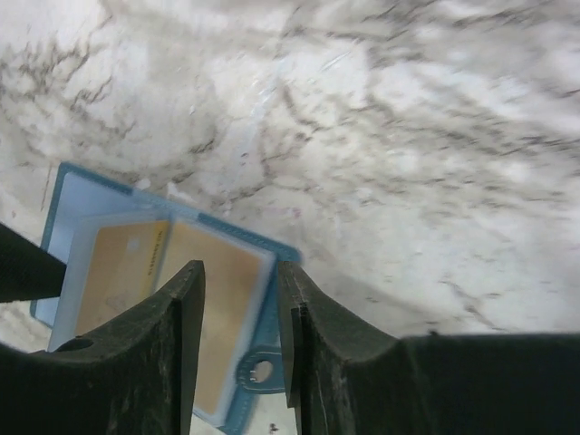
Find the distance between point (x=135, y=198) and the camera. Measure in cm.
21.1 centimetres
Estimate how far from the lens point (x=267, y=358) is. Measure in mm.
186 millimetres
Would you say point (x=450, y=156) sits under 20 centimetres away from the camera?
yes
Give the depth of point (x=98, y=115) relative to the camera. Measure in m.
0.222 metres
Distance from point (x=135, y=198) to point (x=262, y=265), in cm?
8.3 centimetres
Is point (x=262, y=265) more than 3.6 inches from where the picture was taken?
yes
